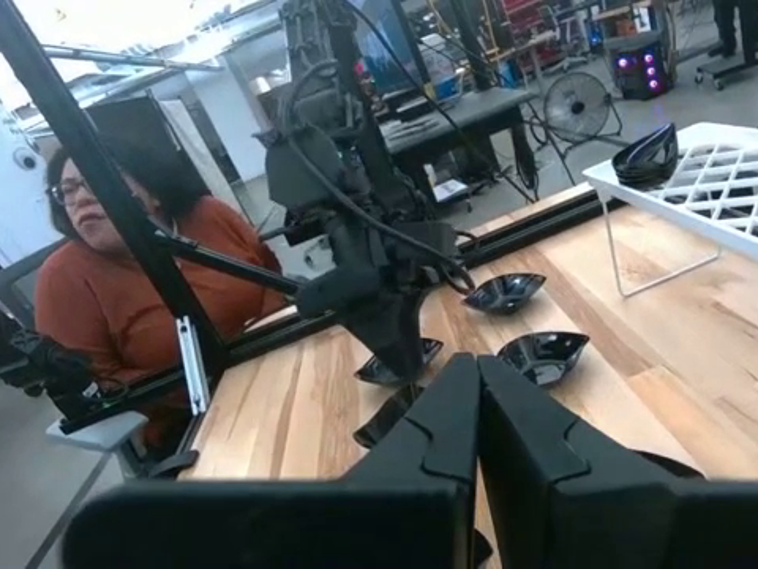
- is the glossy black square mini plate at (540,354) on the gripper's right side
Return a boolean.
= True
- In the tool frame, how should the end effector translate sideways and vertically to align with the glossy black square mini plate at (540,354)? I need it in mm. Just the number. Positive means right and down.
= [102, 189]
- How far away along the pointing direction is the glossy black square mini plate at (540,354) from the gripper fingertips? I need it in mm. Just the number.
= 361
